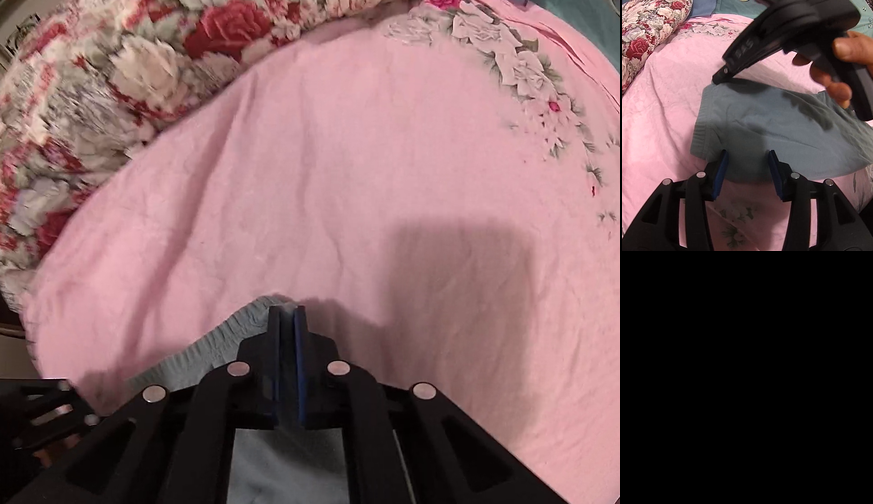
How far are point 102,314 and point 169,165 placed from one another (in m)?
0.123

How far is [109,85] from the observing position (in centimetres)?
14.2

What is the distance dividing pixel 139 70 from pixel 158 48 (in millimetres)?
23

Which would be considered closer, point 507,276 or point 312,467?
point 312,467

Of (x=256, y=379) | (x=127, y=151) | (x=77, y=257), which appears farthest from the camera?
(x=127, y=151)

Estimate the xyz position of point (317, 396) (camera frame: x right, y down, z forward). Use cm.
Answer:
(0.2, 3.9, 6.7)

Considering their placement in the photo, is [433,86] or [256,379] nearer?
[256,379]

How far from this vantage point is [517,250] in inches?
5.40

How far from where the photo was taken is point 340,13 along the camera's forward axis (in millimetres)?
202

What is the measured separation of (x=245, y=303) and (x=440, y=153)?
157mm

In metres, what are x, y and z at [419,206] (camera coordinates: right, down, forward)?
(0.066, -0.027, 0.155)

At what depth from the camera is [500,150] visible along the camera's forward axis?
156 mm

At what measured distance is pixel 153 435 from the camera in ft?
0.150

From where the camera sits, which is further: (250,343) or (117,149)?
(117,149)

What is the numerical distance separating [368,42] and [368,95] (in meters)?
0.080

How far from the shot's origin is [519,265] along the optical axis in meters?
0.134

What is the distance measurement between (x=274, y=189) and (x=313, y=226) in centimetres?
3.7

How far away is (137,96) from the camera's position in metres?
0.163

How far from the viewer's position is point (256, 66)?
0.199m

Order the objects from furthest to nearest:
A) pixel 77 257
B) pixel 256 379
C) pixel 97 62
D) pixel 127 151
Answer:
pixel 127 151, pixel 77 257, pixel 97 62, pixel 256 379

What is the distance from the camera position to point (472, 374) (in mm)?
123

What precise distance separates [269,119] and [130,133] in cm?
12.3

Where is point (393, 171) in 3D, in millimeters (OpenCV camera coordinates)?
(53, -50, 164)
